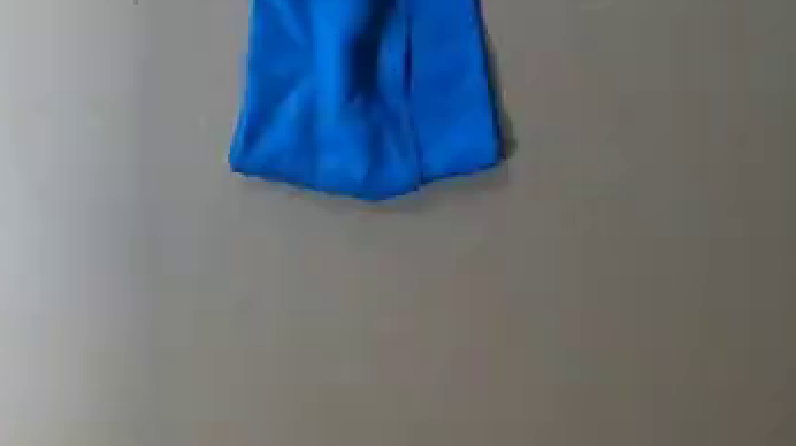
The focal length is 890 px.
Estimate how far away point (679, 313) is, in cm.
58.3
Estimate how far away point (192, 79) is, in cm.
54.8
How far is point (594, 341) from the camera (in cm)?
58.8
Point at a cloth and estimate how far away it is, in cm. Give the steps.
Pixel: (366, 97)
Opposite edges: (250, 44), (478, 18)
Size in pixels = sqrt((478 - 250)^2 + (44 - 18)^2) = 229 px
Actual size ≈ 13.8 cm
Depth = focal length * actual size / size in pixels = 890 * 13.8 / 229 = 53.6 cm
